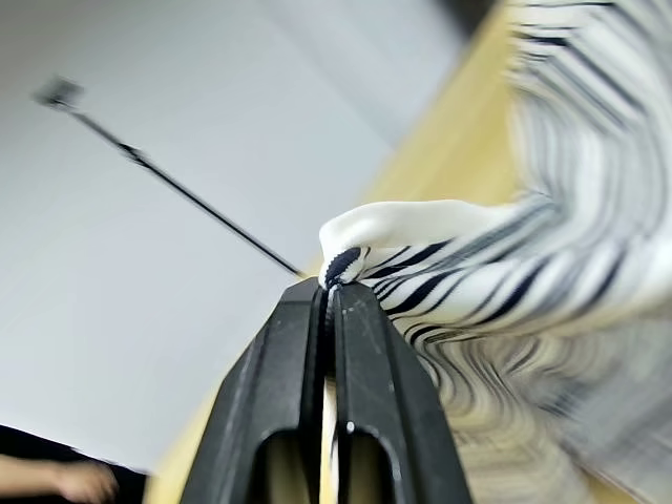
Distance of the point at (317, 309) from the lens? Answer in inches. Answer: Approx. 2.9 inches.
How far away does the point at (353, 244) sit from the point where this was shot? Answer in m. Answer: Approx. 0.099 meters.
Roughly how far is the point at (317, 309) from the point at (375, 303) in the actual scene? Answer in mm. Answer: Approx. 14 millimeters.
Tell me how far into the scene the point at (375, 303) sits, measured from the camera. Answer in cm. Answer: Approx. 7.7 centimeters.
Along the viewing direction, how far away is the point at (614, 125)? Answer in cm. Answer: Approx. 15.4 centimeters.
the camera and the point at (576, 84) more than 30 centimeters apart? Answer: No.
